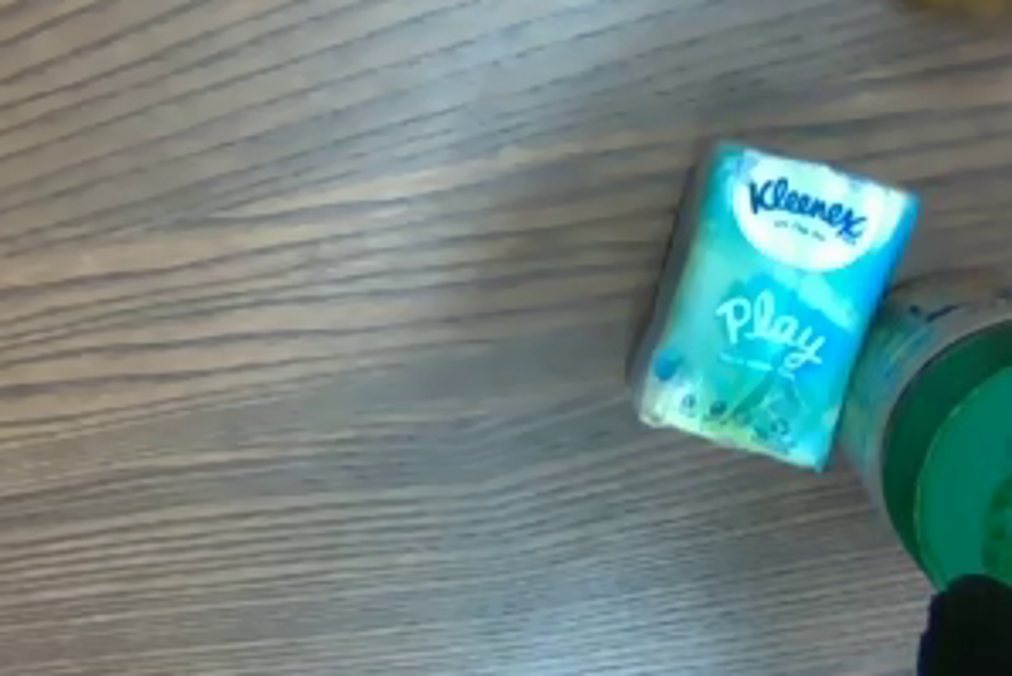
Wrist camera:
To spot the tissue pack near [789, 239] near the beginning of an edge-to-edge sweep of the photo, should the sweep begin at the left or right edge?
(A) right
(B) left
(A)
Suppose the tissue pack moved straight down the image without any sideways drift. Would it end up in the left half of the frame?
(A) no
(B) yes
(A)
